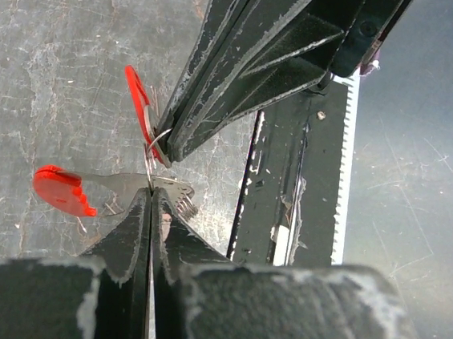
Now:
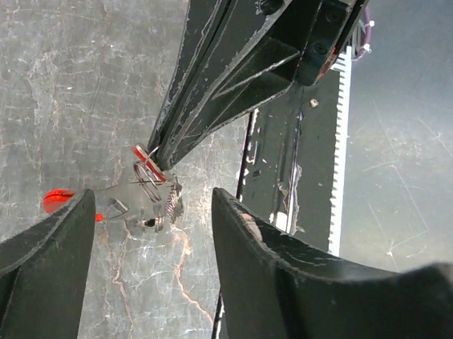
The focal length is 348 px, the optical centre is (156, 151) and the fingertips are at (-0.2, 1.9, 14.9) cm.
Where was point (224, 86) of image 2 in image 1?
[255, 63]
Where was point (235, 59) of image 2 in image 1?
[277, 24]
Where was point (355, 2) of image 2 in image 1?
out of view
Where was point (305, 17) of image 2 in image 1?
out of view
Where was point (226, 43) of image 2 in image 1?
[267, 4]
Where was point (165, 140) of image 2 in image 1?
[180, 122]
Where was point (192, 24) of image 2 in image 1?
out of view
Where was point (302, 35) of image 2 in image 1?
[350, 10]
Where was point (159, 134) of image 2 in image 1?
[173, 115]
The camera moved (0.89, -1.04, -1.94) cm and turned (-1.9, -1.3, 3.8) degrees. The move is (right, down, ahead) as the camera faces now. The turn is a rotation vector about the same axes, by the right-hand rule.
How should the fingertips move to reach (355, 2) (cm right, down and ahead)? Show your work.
Same point in image 1: out of view, so can't triangulate
Estimated depth ≈ 13.8 cm
Right of the camera = (x - centre x) · depth / focal length = (355 - 156) · 13.8 / 348 = 7.9 cm
Down from the camera = (y - centre y) · depth / focal length = (2 - 151) · 13.8 / 348 = -5.9 cm
Offset = (right, down, depth) - fingertips = (7.9, -5.9, 13.8) - (-0.2, 1.9, 14.9) = (8.1, -7.8, -1.1) cm
Between the fingers? no
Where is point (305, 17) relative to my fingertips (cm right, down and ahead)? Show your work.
Same point in image 1: out of view, so can't triangulate
Estimated depth ≈ 14.2 cm
Right of the camera = (x - centre x) · depth / focal length = (305 - 156) · 14.2 / 348 = 6.1 cm
Down from the camera = (y - centre y) · depth / focal length = (17 - 151) · 14.2 / 348 = -5.5 cm
Offset = (right, down, depth) - fingertips = (6.1, -5.5, 14.2) - (-0.2, 1.9, 14.9) = (6.3, -7.4, -0.7) cm
Between the fingers? no
